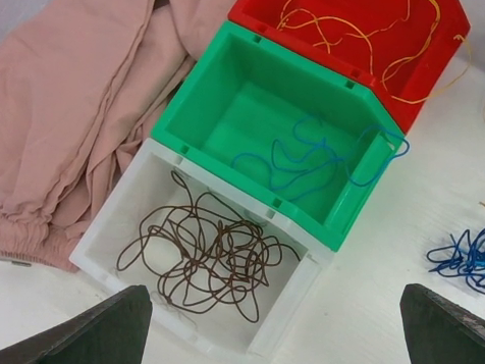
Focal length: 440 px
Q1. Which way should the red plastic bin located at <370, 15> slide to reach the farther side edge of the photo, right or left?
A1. left

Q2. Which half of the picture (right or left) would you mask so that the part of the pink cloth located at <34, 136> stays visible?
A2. right

